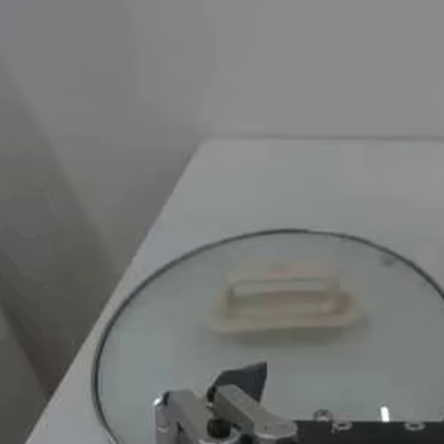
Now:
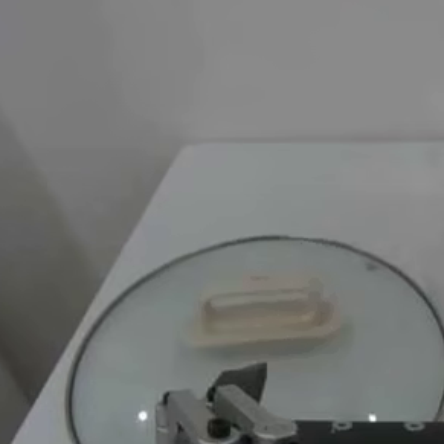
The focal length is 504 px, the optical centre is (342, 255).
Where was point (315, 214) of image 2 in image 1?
[333, 209]
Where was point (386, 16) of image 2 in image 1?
[408, 16]
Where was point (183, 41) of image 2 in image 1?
[208, 38]
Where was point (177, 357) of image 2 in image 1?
[199, 342]
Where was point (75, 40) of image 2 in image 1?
[103, 35]
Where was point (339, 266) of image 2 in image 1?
[357, 259]
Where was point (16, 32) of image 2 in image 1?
[46, 26]
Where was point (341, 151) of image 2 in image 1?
[359, 149]
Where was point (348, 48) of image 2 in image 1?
[369, 47]
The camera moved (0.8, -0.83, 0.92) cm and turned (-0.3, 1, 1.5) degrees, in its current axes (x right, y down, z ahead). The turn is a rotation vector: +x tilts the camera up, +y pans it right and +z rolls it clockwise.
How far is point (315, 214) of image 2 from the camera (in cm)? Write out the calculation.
Same point in image 1: (333, 209)
Lens distortion: small
Corrected for the turn = (333, 209) rotated by (0.3, -1, -1.5) degrees = (323, 207)
Disparity in x = 323 - 315 = 8 px, too small to triangulate
Depth by eye ~ 53.7 cm
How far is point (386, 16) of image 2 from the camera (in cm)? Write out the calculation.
Same point in image 1: (408, 16)
Lens distortion: small
Corrected for the turn = (408, 16) rotated by (0.3, -1, -1.5) degrees = (393, 12)
Disparity in x = 393 - 386 = 7 px, too small to triangulate
Depth by eye ~ 58.3 cm
